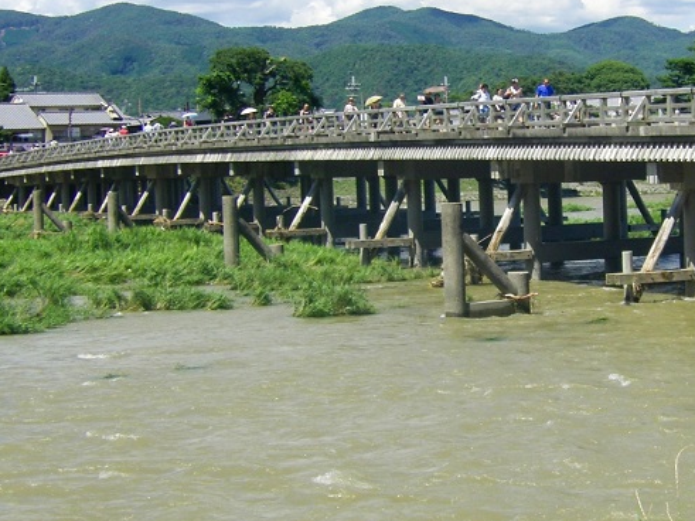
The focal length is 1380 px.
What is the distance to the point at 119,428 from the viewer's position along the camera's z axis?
18.1 meters

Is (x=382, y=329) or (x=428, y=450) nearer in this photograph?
(x=428, y=450)

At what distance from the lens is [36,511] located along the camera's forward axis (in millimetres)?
14150

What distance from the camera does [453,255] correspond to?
28.3m

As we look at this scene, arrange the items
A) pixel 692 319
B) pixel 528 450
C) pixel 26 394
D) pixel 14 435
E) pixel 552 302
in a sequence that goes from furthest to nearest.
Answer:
1. pixel 552 302
2. pixel 692 319
3. pixel 26 394
4. pixel 14 435
5. pixel 528 450

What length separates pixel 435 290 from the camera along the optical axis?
113ft

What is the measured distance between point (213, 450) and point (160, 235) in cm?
3176

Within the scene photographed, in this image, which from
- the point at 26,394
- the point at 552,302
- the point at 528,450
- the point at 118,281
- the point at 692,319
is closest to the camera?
the point at 528,450

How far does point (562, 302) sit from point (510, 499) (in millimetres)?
17677

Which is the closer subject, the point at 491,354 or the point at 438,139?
the point at 491,354

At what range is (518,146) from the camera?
114 ft

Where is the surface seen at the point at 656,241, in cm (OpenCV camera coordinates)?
(666, -41, 2931)

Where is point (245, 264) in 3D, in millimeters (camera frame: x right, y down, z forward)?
(-2764, 90, 38718)

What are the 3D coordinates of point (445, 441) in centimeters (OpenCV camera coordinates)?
(115, 212, 1620)

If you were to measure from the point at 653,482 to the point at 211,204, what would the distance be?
47464 mm

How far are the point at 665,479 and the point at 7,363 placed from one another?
1472cm

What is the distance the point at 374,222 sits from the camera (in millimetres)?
49953

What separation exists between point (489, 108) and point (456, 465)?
23.6 m

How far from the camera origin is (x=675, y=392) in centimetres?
1852

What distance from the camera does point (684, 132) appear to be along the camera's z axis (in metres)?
27.9

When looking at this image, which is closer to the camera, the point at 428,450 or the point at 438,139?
the point at 428,450

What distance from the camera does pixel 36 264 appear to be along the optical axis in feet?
139

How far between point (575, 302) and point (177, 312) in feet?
30.3
